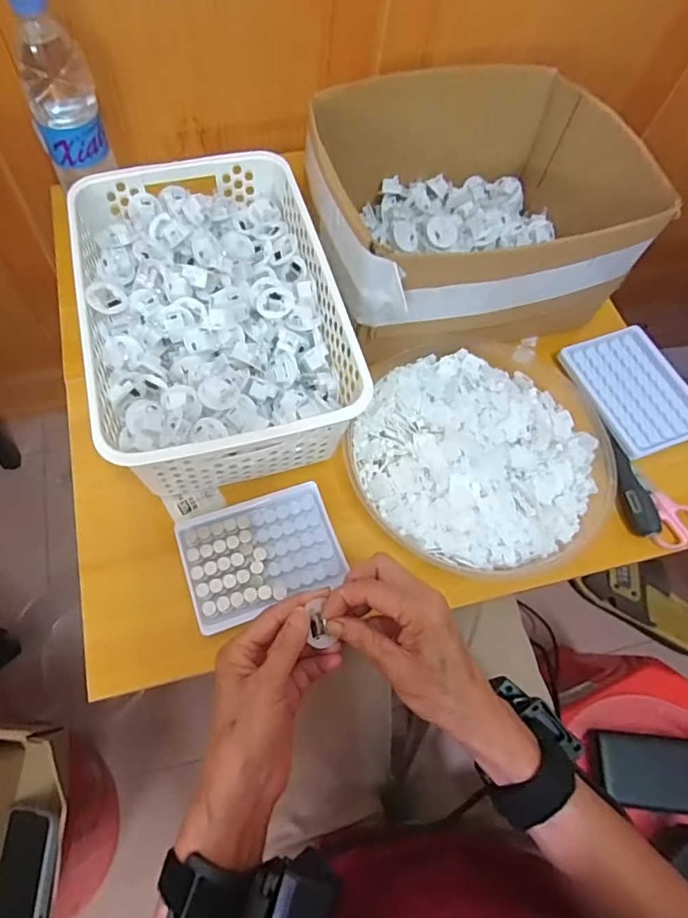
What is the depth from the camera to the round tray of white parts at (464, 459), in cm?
49.3
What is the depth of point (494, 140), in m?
0.450
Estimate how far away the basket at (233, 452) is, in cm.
48.2
